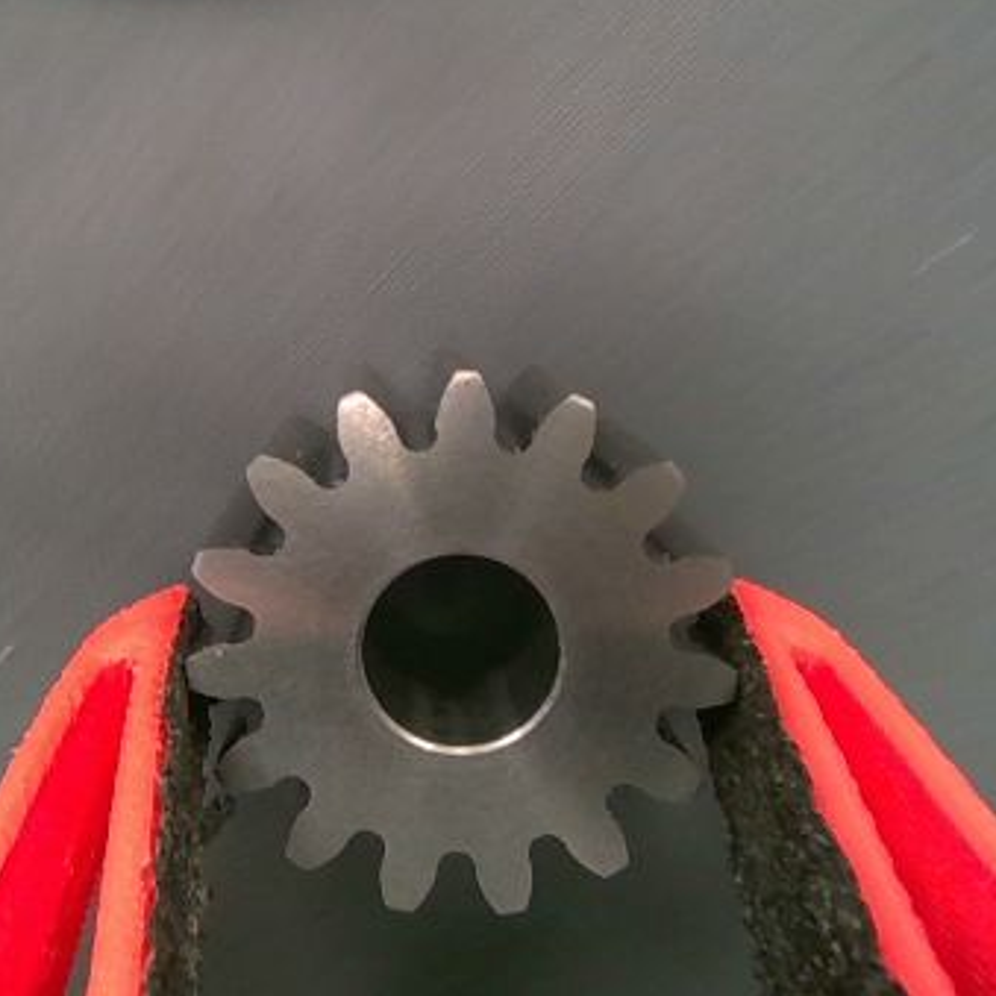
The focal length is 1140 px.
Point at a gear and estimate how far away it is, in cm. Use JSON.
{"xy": [465, 662], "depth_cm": 9.5}
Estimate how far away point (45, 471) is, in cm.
11.8
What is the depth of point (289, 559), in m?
0.085
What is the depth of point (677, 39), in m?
0.115
